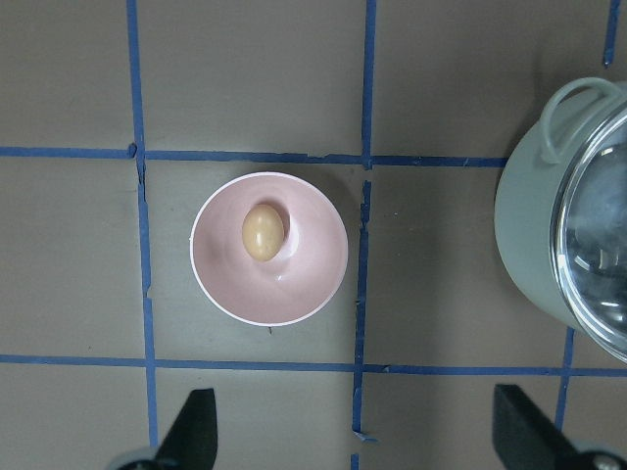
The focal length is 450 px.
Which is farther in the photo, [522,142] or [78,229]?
[78,229]

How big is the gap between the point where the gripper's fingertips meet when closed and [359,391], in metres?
0.390

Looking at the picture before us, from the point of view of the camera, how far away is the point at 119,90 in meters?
0.466

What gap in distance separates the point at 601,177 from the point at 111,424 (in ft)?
1.960

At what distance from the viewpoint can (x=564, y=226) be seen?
35.6cm

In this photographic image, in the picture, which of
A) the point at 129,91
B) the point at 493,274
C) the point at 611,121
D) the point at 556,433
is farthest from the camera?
the point at 493,274

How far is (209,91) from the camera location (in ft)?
1.529

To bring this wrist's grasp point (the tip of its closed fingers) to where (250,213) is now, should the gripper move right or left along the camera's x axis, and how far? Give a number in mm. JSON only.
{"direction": "left", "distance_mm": 78}

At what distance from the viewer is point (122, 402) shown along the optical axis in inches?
21.00

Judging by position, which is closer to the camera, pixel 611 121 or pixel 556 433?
pixel 556 433

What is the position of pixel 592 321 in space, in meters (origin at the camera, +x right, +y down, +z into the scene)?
(0.230, 0.071, 0.377)

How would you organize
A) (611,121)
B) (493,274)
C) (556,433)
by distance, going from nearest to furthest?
1. (556,433)
2. (611,121)
3. (493,274)

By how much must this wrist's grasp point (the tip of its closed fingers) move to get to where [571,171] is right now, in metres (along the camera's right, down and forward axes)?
(0.185, -0.108, 0.191)

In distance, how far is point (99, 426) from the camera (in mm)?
539

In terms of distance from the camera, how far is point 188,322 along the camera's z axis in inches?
20.25

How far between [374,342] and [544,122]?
0.288 metres

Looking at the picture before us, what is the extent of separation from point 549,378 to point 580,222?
19.4 centimetres

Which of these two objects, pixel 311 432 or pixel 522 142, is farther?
pixel 311 432

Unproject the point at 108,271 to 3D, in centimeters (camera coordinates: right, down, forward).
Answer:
(-23.0, 3.9, 50.3)

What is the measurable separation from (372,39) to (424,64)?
5.8cm

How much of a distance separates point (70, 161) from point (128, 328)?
0.194 metres

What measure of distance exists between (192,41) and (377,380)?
418mm

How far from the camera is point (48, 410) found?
535 millimetres

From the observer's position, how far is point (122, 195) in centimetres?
48.7

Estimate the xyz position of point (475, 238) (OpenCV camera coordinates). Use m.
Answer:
(0.173, 0.002, 0.494)

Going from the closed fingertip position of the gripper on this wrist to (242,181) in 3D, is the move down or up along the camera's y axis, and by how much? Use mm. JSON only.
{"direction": "up", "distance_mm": 109}

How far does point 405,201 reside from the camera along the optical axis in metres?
0.487
